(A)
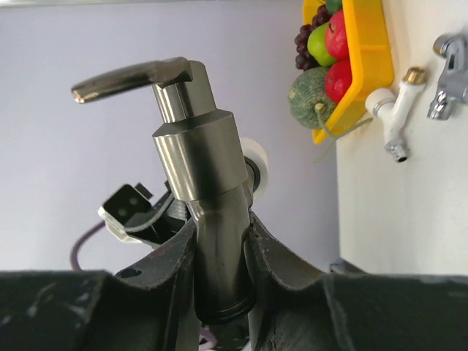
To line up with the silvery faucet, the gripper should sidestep right.
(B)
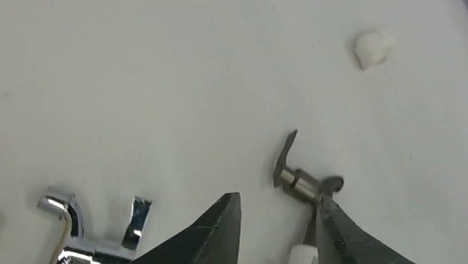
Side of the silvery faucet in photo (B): left.
